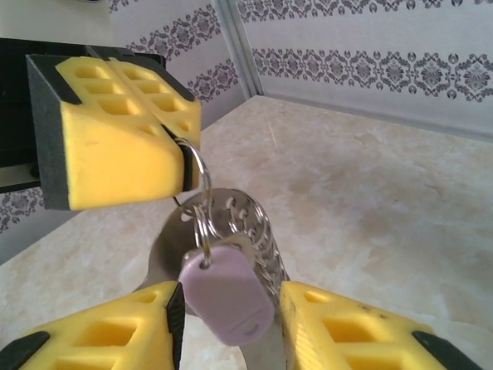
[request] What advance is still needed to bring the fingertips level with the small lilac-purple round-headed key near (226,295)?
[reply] Approx. 0.01 meters
